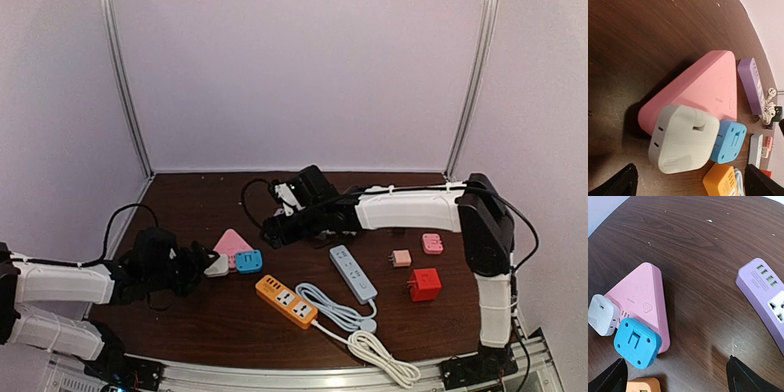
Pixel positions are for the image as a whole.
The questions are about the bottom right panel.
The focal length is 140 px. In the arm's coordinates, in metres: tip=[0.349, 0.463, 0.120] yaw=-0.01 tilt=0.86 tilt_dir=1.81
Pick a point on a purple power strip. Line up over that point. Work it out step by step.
Purple power strip: at (775, 306)
Where the gripper would land: (697, 358)
Gap right in the image ≈ 0.113 m
Gap up in the image ≈ 0.055 m
Image right, in the arm's axes = (cos(yaw), sin(yaw)) = (cos(-0.01), sin(-0.01)) = (1.000, -0.010)
Image up, in the arm's axes = (-sin(yaw), cos(yaw)) = (0.010, 1.000)
Move = gap right × image right + gap up × image up = 0.113 × (1.000, -0.010) + 0.055 × (0.010, 1.000) = (0.114, 0.054) m
Goal = tip + move = (0.349, 0.463) + (0.114, 0.054) = (0.463, 0.517) m
Distance to move = √(0.114² + 0.054²) = 0.126 m
Lined up to begin with (within 0.02 m)? 0.126 ≥ 0.02, so no
